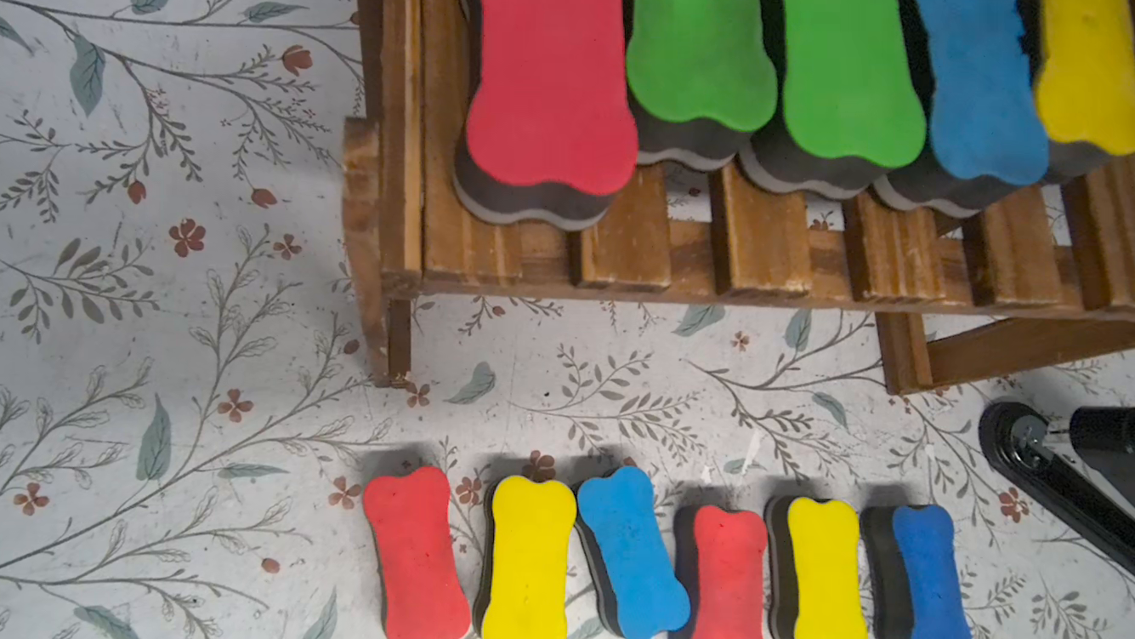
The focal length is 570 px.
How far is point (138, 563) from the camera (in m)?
0.242
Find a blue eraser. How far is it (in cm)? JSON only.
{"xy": [615, 500], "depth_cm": 26.5}
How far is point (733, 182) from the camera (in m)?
0.152
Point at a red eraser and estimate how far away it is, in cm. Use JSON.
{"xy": [405, 504], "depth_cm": 24.6}
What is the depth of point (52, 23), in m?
0.277
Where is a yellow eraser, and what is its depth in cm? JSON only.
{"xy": [535, 508], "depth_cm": 25.7}
